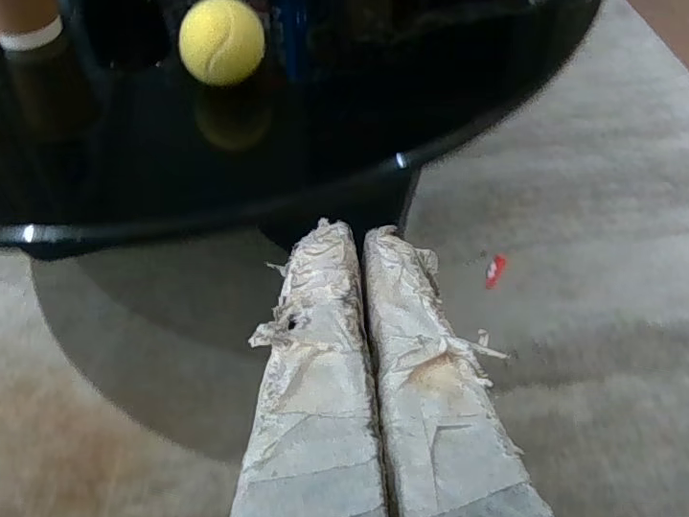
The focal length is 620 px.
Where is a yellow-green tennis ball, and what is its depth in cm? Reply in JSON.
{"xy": [222, 31], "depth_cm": 45.6}
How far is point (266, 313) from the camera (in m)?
0.887
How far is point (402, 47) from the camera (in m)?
0.526
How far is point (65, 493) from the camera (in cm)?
73.5
